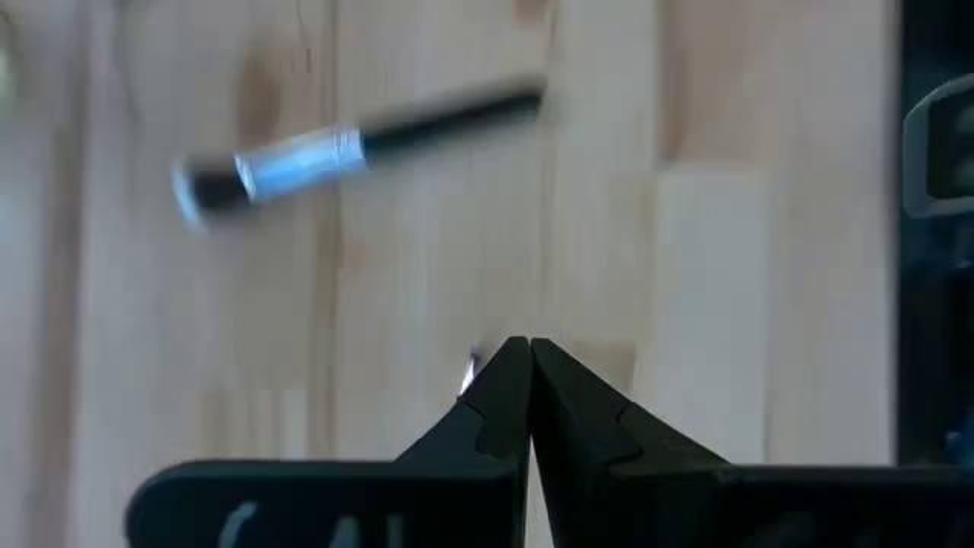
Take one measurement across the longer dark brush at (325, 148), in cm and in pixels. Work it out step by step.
True span ≈ 13.7 cm
Edges: (176, 196), (537, 82)
Span in the image = √((537 − 176)² + (196 − 82)²) = 379 px
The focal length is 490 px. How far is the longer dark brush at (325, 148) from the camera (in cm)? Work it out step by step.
Depth = focal length × true span / span in the image = 490 × 13.7 / 379 = 17.7 cm
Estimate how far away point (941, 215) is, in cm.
17.9
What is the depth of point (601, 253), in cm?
17.9
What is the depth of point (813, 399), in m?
0.179
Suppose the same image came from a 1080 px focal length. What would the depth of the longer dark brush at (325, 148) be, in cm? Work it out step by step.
Depth = focal length × true span / span in the image = 1080 × 13.7 / 379 = 39.0 cm
